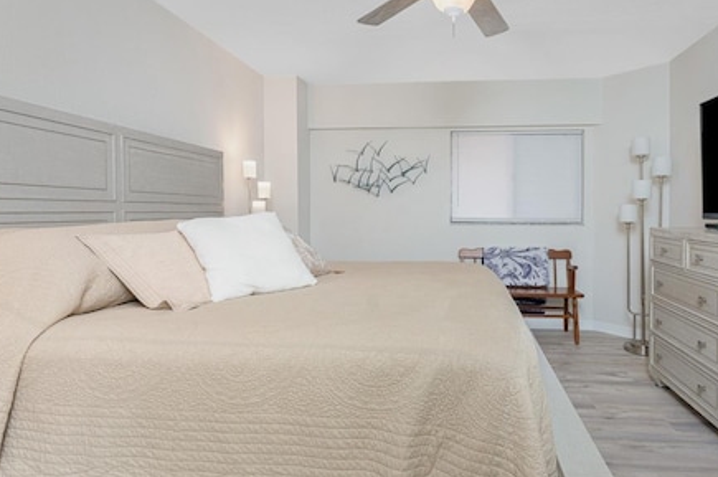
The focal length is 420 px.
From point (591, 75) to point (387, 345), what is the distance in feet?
11.7

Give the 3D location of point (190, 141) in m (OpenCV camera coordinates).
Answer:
(-1.07, -0.66, 2.96)

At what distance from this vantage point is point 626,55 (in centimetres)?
301

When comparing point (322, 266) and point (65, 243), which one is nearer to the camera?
point (65, 243)

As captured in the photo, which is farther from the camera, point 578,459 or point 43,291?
point 43,291

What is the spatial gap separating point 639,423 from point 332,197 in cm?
314

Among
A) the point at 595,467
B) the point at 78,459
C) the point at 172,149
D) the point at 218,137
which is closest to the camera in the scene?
the point at 595,467

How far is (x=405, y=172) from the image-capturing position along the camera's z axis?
4073 mm

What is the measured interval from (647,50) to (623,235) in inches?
60.6

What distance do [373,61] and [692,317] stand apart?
2920mm

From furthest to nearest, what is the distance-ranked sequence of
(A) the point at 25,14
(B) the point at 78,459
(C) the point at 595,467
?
(A) the point at 25,14 → (B) the point at 78,459 → (C) the point at 595,467

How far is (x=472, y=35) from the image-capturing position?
2.99 m

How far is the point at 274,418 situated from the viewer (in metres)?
1.07

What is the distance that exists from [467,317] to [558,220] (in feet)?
9.73

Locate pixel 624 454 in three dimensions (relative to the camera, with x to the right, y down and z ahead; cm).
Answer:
(117, 95, 174)

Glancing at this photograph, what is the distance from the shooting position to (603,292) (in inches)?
140

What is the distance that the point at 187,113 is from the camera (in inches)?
115

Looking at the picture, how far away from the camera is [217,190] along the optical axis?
3158 mm

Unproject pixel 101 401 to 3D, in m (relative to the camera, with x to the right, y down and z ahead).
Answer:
(-0.62, 0.40, 1.18)

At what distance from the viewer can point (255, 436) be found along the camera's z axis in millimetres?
1089

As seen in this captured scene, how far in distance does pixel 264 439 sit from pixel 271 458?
4 cm

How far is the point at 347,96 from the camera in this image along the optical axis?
4.09 meters

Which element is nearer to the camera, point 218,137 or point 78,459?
point 78,459
